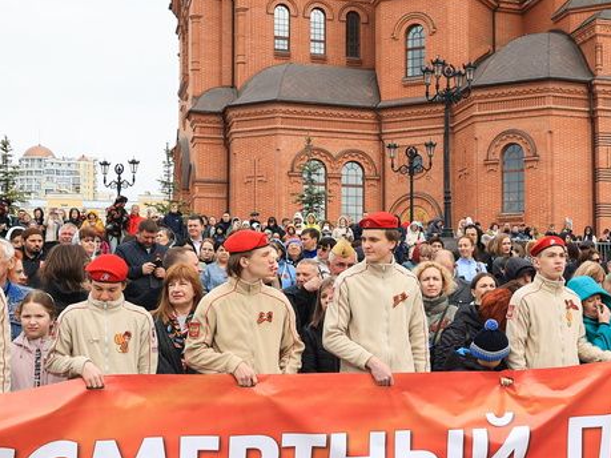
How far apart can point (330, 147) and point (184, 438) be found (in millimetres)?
30680

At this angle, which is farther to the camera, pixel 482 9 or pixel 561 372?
pixel 482 9

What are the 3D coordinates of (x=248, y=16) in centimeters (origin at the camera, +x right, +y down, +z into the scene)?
(-249, -946, 3759)

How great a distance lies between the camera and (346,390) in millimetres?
5187

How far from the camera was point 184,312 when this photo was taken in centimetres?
604

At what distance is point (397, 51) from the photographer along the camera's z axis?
35.5 meters

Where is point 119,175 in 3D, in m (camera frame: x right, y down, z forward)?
(-5.98, -1.74, 27.77)

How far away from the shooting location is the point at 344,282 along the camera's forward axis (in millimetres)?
5438

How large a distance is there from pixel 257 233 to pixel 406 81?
3084 cm

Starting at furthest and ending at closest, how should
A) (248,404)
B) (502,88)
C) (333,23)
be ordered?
(333,23), (502,88), (248,404)

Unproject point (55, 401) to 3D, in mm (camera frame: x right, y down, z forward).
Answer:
(-1401, 976, 4866)

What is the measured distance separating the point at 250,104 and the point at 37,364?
3007 centimetres

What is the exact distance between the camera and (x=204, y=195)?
3713 cm

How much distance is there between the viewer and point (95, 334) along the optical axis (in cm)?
524

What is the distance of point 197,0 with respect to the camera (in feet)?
128

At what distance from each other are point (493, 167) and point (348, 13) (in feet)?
39.8

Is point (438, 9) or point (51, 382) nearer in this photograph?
point (51, 382)

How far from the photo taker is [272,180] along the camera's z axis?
34630 mm

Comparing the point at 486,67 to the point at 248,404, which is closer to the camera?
the point at 248,404

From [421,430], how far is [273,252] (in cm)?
149

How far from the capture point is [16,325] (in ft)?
20.7

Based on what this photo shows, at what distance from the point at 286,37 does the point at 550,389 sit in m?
34.1

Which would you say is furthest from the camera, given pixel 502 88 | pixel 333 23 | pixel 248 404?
pixel 333 23
